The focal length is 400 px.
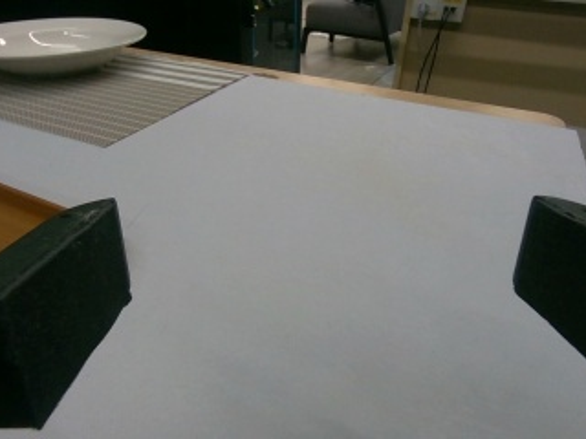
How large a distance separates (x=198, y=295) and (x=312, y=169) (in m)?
0.134

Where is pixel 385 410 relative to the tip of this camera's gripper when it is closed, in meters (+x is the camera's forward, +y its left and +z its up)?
(0.028, -0.024, -0.061)

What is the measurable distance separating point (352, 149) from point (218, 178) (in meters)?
0.108

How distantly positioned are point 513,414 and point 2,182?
31.2 cm

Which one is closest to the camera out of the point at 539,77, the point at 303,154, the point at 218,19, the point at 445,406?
the point at 445,406

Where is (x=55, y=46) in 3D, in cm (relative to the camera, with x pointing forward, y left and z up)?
(51.1, 30.7, 22.4)

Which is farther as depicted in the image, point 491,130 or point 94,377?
point 491,130

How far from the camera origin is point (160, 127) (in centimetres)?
33.9

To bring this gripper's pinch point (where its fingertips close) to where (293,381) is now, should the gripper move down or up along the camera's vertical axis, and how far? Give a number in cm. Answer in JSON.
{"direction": "down", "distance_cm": 5.5}

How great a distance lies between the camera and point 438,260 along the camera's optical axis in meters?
0.206

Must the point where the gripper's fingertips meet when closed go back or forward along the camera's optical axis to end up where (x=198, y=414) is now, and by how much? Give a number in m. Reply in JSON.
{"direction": "forward", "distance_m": 0.027}

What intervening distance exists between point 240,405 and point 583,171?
286 millimetres

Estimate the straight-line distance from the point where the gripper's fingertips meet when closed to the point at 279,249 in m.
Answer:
0.102

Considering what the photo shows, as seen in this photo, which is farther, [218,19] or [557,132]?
[218,19]

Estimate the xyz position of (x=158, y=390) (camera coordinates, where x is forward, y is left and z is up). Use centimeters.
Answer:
(14.6, 5.0, -6.3)

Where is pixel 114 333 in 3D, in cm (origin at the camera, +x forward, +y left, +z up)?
(16.7, 7.5, -4.8)

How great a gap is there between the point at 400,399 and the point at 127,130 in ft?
0.955

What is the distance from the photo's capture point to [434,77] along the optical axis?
55.80 inches

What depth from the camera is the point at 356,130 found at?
33.9 cm

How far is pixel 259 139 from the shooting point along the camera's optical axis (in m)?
0.321

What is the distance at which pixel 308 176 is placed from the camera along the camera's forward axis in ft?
0.903

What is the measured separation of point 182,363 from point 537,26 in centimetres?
146.3

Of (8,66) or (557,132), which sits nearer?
(557,132)

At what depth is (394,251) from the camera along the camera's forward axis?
0.211 metres

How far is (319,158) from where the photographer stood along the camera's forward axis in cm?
29.7

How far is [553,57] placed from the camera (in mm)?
1223

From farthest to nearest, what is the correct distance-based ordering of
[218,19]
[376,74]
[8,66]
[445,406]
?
1. [376,74]
2. [218,19]
3. [8,66]
4. [445,406]
